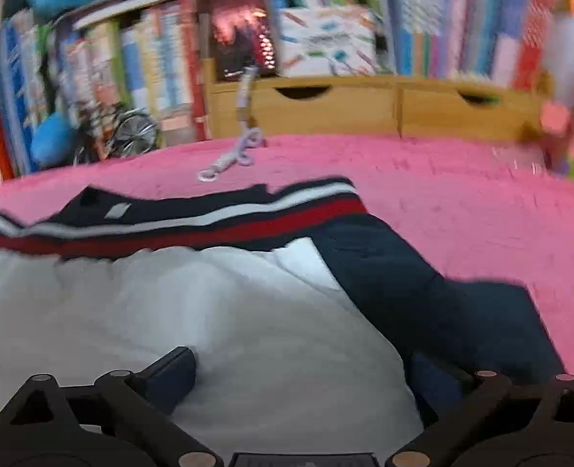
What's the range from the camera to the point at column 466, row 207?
~10.6 in
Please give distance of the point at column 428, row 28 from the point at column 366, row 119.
~6.3 in
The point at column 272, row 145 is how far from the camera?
~16.8 in
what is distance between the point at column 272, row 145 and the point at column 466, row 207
~9.4 in
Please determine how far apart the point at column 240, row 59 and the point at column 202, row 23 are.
~3.0 in
